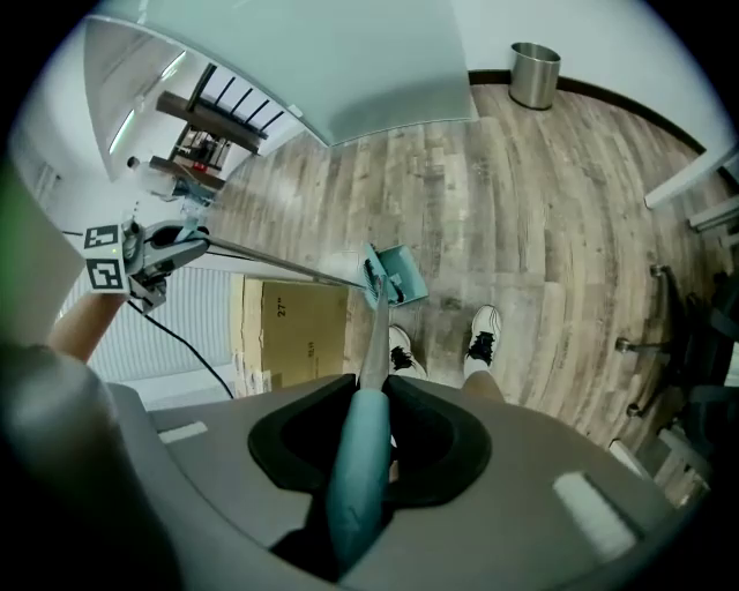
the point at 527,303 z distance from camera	51.5 centimeters.
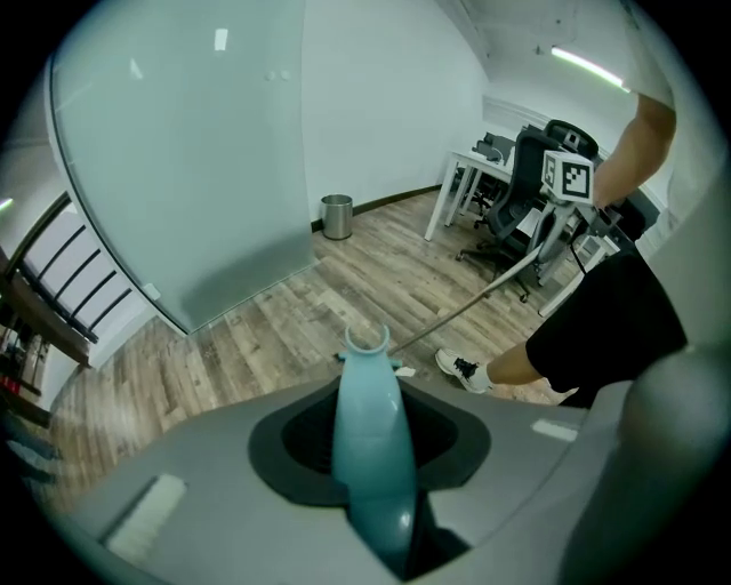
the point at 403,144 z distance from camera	143.1 centimeters.
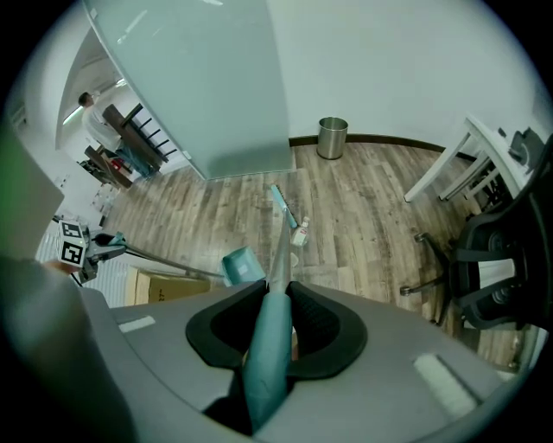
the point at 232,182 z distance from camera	112.8 centimeters.
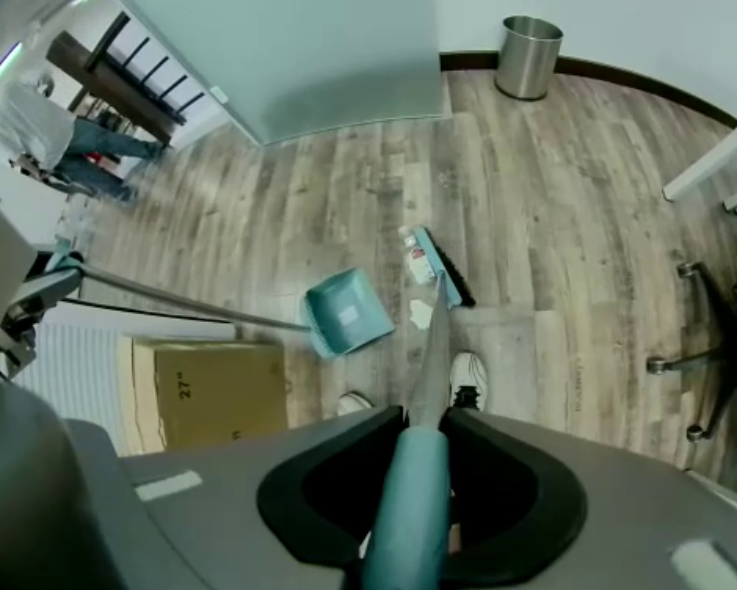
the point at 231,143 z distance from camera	119.3 centimeters.
